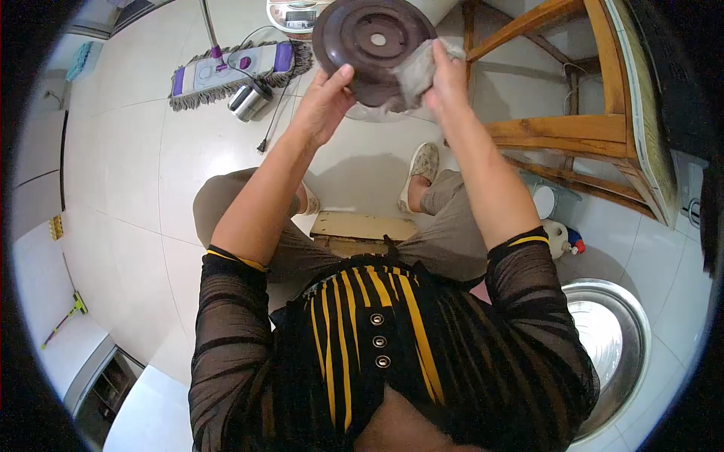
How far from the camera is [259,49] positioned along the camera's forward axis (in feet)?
1.79

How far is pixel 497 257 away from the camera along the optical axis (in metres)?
0.29

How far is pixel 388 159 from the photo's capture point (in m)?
0.73

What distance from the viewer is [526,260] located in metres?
0.23

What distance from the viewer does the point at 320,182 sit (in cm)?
75.3

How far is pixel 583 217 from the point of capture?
0.69 m

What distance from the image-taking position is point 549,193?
0.67m

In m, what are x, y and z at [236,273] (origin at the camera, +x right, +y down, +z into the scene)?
(-0.164, 0.067, 0.255)

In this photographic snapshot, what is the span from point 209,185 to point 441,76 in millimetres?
390

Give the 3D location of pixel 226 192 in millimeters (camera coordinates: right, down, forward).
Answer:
(-232, -47, 329)

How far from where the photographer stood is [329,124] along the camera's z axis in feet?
0.96

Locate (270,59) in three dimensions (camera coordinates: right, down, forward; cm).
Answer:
(-30.9, -51.9, 56.2)

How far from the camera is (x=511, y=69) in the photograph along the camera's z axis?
61.6 cm

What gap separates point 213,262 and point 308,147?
0.644ft
